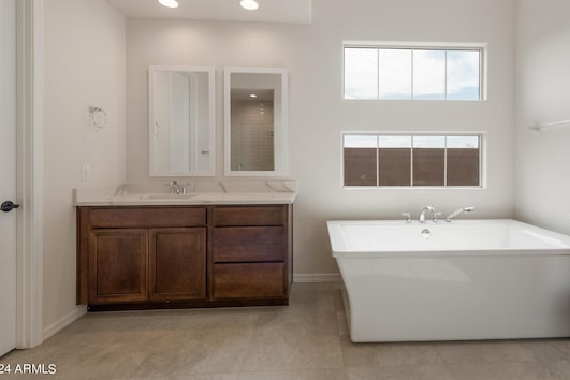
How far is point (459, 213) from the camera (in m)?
2.704
